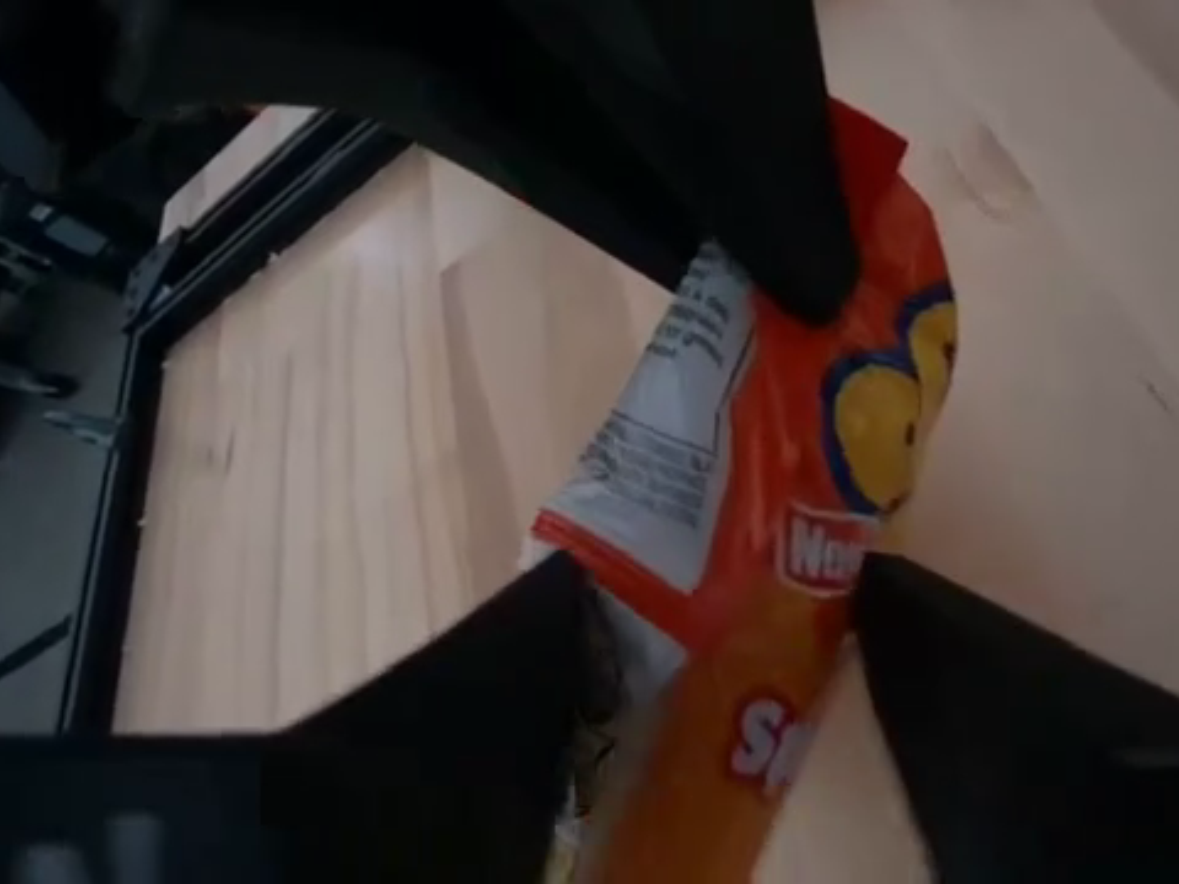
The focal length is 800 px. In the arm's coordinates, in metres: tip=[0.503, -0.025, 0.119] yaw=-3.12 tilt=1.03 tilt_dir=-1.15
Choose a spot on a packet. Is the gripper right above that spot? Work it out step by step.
Packet: at (814, 467)
Going straight down, the gripper lands at: (733, 589)
Offset right in the image: about 0.020 m
Offset up in the image: about 0.007 m
Image right, in the arm's axes = (cos(yaw), sin(yaw)) = (cos(-3.12), sin(-3.12)) = (-1.000, -0.022)
Image up, in the arm's axes = (-sin(yaw), cos(yaw)) = (0.022, -1.000)
Move = offset right * image right + offset up * image up = 0.020 * (-1.000, -0.022) + 0.007 * (0.022, -1.000) = (-0.020, -0.007) m
New position = tip + move = (0.503, -0.025) + (-0.020, -0.007) = (0.483, -0.032) m
Length of the move = sqrt((-0.020)^2 + (-0.007)^2) = 0.021 m
Lined up (within 0.02 m)? 0.021 >= 0.02, so no
